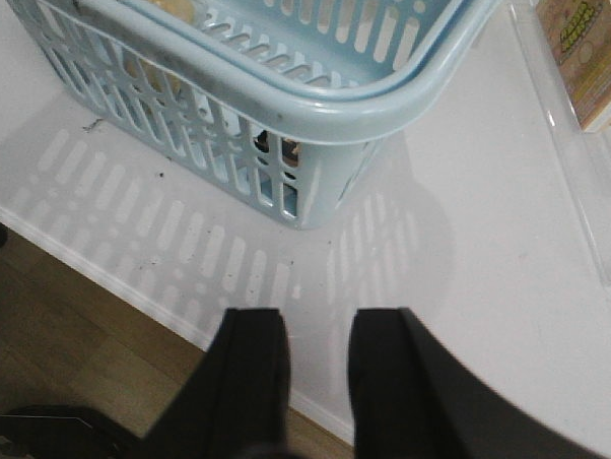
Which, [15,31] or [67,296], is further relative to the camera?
[67,296]

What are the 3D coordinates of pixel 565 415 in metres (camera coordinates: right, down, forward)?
(0.174, 0.124, 0.341)

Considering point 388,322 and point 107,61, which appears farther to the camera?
point 107,61

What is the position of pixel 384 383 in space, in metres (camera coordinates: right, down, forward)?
(0.014, 0.027, 0.089)

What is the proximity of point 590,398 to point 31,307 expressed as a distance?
3.576 ft

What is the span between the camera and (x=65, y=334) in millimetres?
1081

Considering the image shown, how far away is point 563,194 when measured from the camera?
0.416m

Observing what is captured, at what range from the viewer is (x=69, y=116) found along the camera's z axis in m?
0.413

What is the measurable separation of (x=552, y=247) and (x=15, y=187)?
41.6cm

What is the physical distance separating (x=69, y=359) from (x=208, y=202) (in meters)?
0.843

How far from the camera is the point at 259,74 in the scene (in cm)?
20.6

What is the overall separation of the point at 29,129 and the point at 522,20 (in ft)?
1.541

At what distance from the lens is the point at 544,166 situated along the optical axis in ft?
1.402

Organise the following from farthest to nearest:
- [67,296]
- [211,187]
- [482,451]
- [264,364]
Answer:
[67,296], [211,187], [264,364], [482,451]

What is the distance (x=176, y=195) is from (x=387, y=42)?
217mm

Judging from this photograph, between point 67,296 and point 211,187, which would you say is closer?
point 211,187

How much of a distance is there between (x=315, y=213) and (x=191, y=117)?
0.104 m

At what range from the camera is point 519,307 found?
37.2cm

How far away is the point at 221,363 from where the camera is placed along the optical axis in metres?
0.093

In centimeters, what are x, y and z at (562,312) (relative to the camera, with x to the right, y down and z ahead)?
(18.9, 6.1, 37.2)

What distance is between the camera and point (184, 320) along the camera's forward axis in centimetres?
35.0

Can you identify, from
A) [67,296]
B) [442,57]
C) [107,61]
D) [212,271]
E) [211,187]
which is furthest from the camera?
[67,296]

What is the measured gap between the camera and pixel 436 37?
22.7 centimetres
